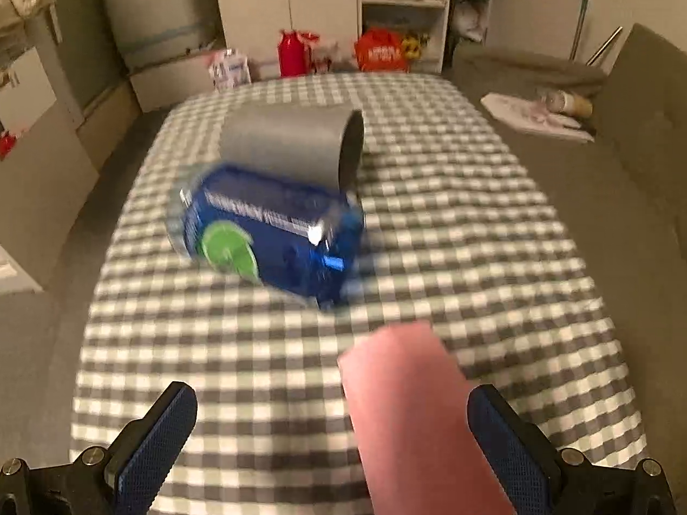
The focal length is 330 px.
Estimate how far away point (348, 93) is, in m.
0.36
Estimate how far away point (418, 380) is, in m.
0.13
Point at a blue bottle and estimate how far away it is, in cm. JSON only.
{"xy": [287, 235], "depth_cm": 16.2}
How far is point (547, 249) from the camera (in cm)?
22.5
